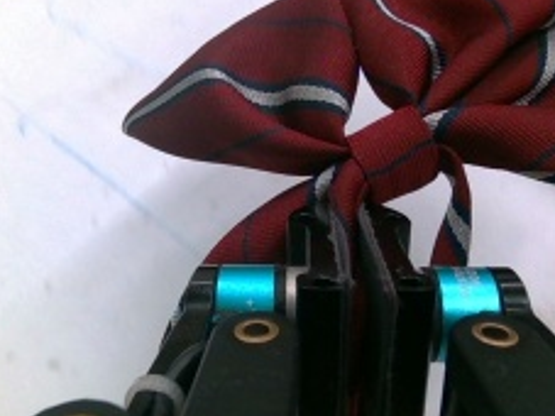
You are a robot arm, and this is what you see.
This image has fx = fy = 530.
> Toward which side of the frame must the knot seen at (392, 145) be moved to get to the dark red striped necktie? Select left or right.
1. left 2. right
2
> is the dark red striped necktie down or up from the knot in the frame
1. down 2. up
2
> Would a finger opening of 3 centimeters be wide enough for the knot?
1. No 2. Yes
2
